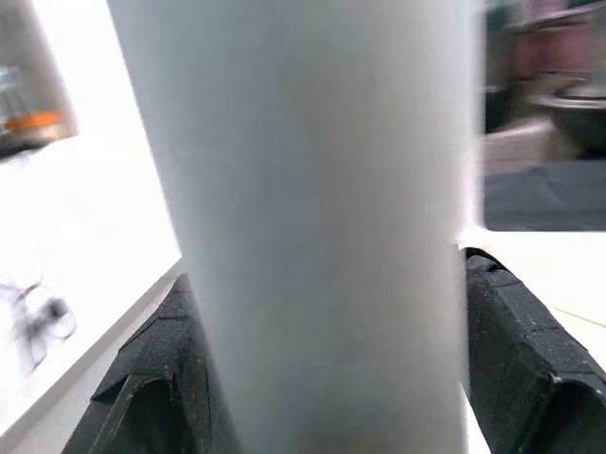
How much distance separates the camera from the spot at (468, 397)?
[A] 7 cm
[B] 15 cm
[A] 7 cm
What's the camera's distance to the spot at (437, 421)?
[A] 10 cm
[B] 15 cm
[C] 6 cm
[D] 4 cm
[C] 6 cm
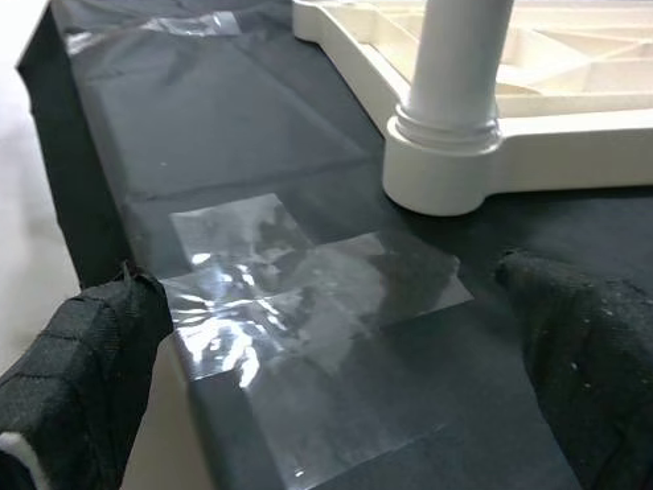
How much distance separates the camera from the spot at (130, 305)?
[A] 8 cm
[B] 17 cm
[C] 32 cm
[A] 8 cm
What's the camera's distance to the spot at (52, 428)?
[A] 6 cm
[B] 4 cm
[A] 6 cm
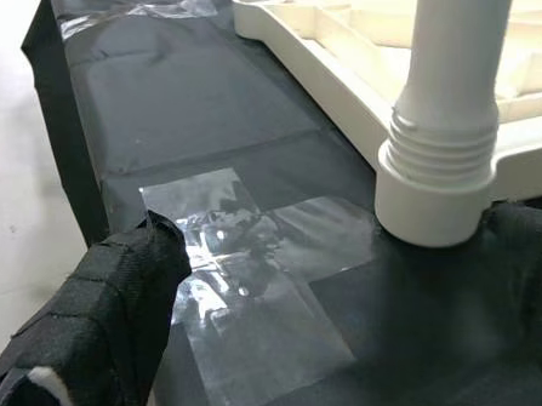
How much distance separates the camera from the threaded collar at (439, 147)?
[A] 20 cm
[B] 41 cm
[A] 20 cm
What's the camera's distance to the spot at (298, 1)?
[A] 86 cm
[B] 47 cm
[B] 47 cm
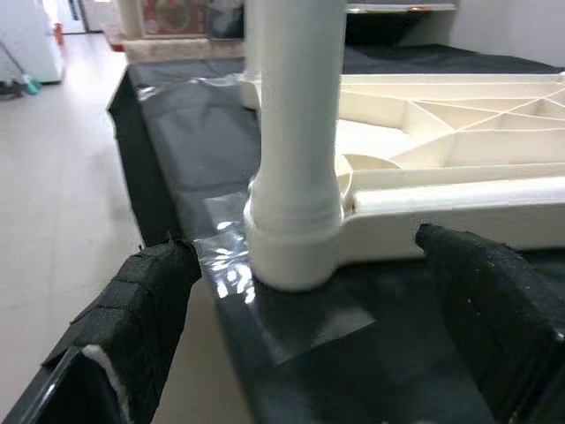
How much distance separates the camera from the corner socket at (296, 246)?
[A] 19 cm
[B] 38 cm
[A] 19 cm
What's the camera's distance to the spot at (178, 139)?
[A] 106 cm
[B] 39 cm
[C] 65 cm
[B] 39 cm
